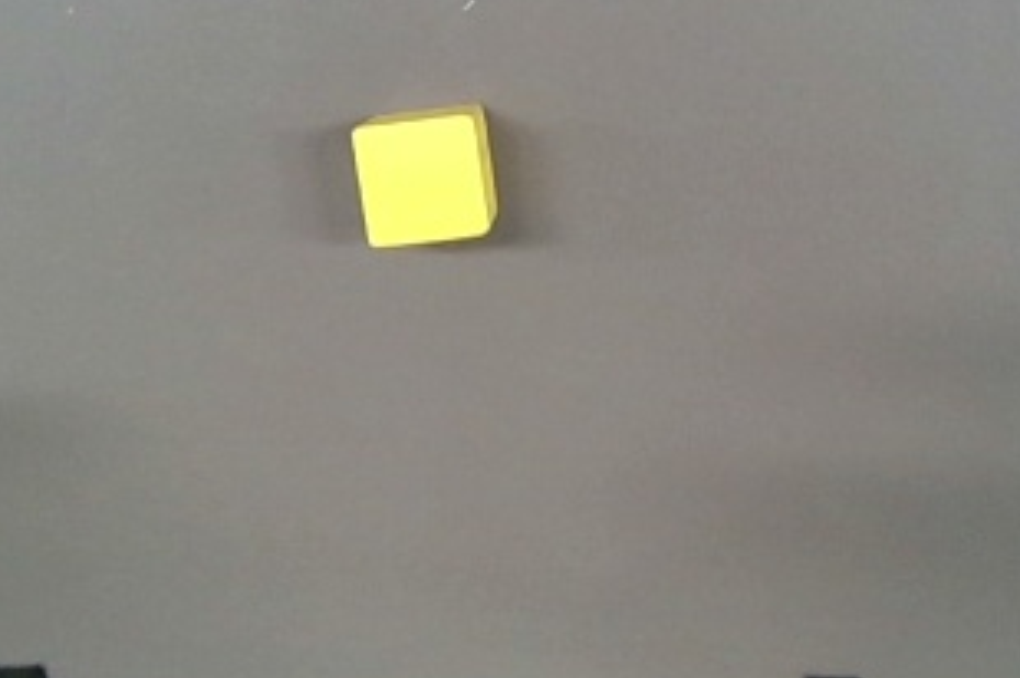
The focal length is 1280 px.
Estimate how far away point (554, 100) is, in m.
0.549
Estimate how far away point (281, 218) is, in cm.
56.6
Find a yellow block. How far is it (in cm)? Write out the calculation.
Location: (429, 189)
Endpoints: (359, 187), (492, 168)
Size in pixels = √((492 − 359)² + (187 − 168)²) = 134 px
Real size ≈ 5.4 cm
Distance = focal length × real size / size in pixels = 1280 × 5.4 / 134 = 51.6 cm
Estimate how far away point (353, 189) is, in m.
0.561
